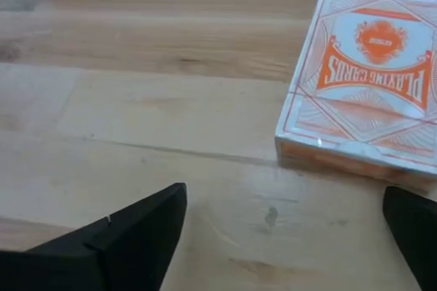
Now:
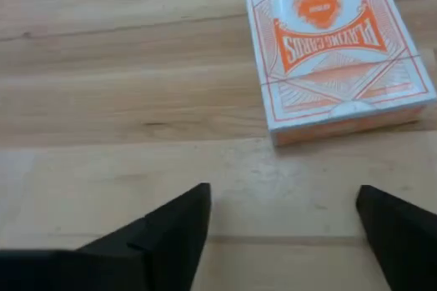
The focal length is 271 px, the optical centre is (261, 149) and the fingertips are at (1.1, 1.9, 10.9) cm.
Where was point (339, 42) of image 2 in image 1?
[382, 83]
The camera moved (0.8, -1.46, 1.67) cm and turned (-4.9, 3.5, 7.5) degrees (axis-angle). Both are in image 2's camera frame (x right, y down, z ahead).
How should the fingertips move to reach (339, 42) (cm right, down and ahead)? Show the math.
In image 1: (382, 83)
Lens distortion: too large to triangulate
Depth by eye ≈ 11.8 cm
Right of the camera = (x - centre x) * depth / focal length = (339 - 261) * 11.8 / 271 = 3.4 cm
Down from the camera = (y - centre y) * depth / focal length = (42 - 149) * 11.8 / 271 = -4.7 cm
Offset = (right, down, depth) - fingertips = (3.4, -4.7, 11.8) - (1.1, 1.9, 10.9) = (2.3, -6.6, 0.9) cm
Between the fingers? no
